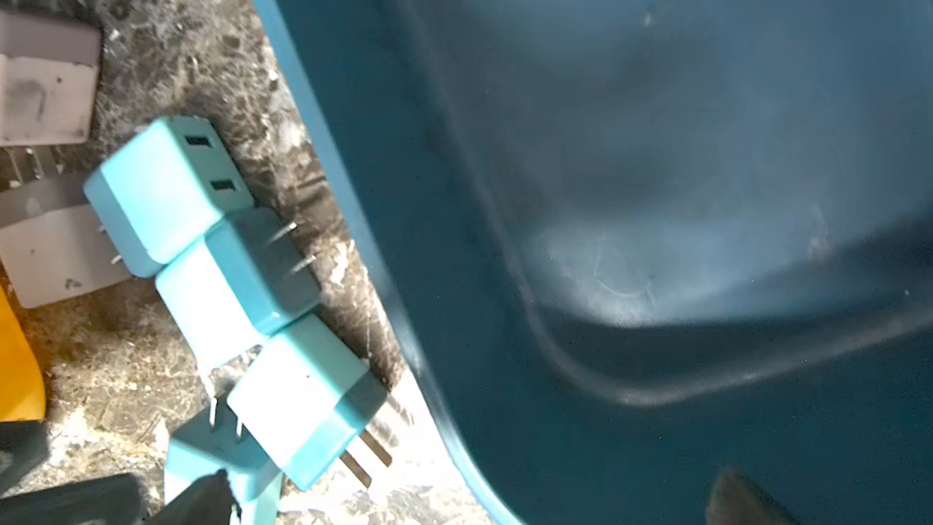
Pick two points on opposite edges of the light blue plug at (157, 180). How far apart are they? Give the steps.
Physical size ≈ 4.0 cm
Edge pixels: (130, 141), (198, 237)
Apparent size = √((198 - 130)² + (237 - 141)²) = 118 px
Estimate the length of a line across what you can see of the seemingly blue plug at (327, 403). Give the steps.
Physical size ≈ 4.6 cm
Edge pixels: (271, 457), (366, 368)
Apparent size = √((366 - 271)² + (457 - 368)²) = 130 px
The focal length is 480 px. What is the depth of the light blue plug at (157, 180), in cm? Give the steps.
Depth = focal length × physical size / apparent size = 480 × 4.0 / 118 = 16.3 cm
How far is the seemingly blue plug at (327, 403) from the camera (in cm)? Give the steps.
Depth = focal length × physical size / apparent size = 480 × 4.6 / 130 = 17.0 cm
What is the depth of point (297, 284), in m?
0.177
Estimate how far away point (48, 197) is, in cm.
18.4
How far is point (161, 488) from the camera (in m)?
0.229
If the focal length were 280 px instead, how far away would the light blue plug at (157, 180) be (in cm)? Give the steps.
Depth = focal length × physical size / apparent size = 280 × 4.0 / 118 = 9.5 cm
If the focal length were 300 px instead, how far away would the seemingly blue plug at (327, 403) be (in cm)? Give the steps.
Depth = focal length × physical size / apparent size = 300 × 4.6 / 130 = 10.6 cm
